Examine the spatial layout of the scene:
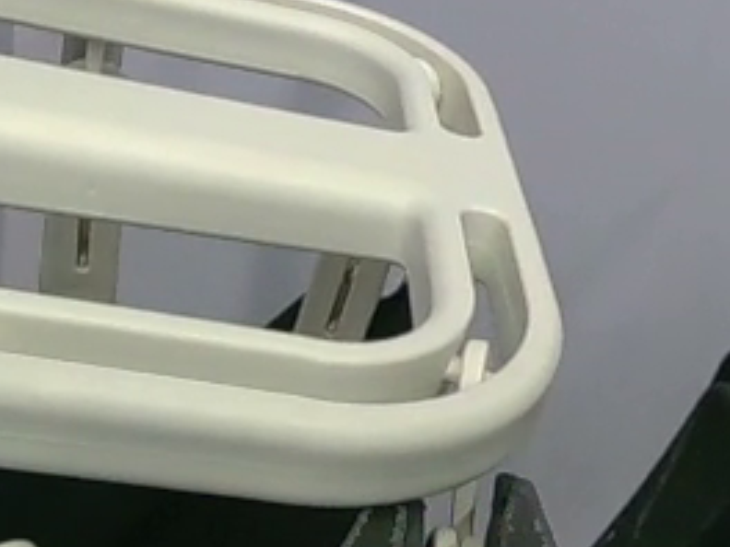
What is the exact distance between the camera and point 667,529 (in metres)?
0.19

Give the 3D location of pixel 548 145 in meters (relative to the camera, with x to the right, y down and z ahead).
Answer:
(0.104, -0.072, 0.608)

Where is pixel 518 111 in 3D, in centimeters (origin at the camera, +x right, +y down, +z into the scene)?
(8.7, -9.0, 60.7)

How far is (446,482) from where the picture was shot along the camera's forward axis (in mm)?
123

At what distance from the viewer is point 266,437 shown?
113 mm

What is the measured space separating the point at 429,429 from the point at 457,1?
507 mm

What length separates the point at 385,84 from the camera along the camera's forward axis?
0.634ft

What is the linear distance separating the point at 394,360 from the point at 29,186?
5.1cm

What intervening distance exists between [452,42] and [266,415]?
51.6cm

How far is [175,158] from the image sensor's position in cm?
14.1

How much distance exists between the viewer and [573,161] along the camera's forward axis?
60.7cm

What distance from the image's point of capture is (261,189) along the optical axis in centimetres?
14.3

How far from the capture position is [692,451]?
0.633 ft

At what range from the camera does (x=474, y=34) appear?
1.969 feet

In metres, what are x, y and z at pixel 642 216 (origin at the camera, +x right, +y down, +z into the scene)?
(0.158, -0.032, 0.604)

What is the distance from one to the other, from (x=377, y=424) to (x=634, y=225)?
0.52 meters
